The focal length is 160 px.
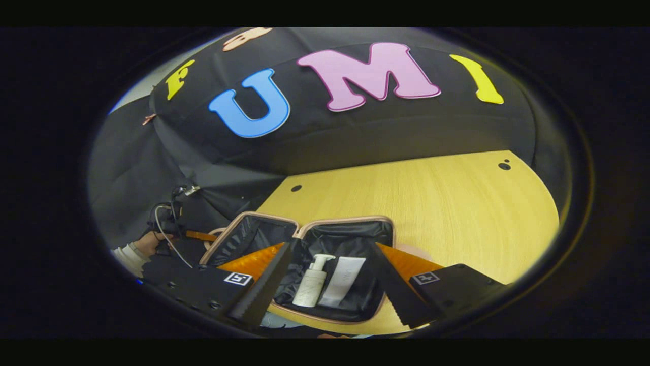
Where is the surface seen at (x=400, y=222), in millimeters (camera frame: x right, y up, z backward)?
(200, -83, -366)

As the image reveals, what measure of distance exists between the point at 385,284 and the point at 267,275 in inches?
3.49

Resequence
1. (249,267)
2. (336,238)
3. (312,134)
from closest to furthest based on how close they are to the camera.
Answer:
(249,267) → (336,238) → (312,134)

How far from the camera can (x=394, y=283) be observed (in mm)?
79

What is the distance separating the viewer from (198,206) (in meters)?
0.676

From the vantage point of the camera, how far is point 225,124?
460mm

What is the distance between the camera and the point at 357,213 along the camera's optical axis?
1.523ft

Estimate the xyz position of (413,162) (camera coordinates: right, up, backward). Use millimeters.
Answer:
(348, 145, -519)

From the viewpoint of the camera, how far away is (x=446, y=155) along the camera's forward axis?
17.89 inches

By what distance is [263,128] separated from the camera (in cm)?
52.1

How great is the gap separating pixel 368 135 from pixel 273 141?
380mm

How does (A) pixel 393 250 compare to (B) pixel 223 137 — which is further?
(B) pixel 223 137

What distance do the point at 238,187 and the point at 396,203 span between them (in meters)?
0.741

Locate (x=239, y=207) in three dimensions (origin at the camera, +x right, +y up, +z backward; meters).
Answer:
(-0.520, -0.085, -0.822)

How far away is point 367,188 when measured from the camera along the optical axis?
53.7 cm

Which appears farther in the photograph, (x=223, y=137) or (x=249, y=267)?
(x=223, y=137)

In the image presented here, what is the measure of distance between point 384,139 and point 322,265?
1.644 feet

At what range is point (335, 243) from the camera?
370 millimetres

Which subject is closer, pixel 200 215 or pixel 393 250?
pixel 393 250

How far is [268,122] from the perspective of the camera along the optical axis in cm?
50.1

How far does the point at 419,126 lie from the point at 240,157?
0.741m

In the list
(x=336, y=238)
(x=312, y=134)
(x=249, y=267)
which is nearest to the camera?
(x=249, y=267)

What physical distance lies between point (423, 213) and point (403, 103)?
1.265 feet
